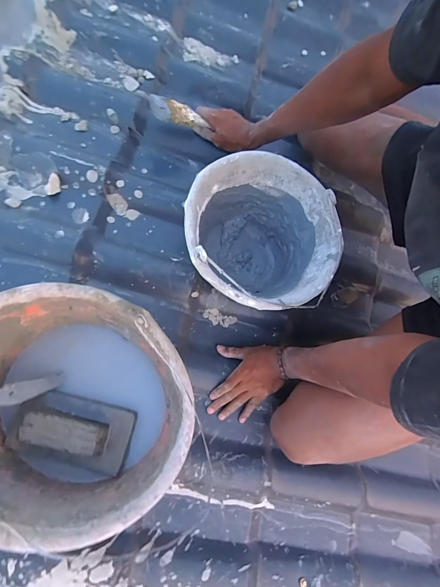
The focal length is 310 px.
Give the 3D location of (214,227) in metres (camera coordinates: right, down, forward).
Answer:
(-0.012, -0.137, 0.643)

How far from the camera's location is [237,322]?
0.645 m

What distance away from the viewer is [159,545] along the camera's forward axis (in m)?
0.506

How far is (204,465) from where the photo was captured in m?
0.543

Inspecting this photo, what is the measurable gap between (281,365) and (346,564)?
403mm

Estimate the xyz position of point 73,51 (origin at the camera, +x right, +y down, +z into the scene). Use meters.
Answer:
(-0.312, -0.513, 0.652)

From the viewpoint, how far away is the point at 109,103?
621mm

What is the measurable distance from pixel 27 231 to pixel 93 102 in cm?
29.7

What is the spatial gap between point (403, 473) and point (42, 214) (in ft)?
3.053

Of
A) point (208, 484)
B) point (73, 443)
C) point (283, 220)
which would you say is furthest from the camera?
point (283, 220)

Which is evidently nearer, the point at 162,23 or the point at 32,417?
the point at 32,417

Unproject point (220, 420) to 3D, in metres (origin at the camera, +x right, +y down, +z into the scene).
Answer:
(0.001, 0.247, 0.595)

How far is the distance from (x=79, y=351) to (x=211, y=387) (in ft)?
0.848

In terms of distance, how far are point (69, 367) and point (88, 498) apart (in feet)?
0.553

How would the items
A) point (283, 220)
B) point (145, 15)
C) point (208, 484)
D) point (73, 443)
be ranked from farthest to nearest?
point (145, 15)
point (283, 220)
point (208, 484)
point (73, 443)

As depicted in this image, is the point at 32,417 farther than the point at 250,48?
No

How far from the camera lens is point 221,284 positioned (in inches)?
17.97

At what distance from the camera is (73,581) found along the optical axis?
0.439 metres

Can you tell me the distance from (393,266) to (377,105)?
493mm

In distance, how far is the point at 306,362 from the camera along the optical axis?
0.510 meters

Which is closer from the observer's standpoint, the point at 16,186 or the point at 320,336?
the point at 16,186

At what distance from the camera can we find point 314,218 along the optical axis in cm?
55.9

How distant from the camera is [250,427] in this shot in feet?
1.997
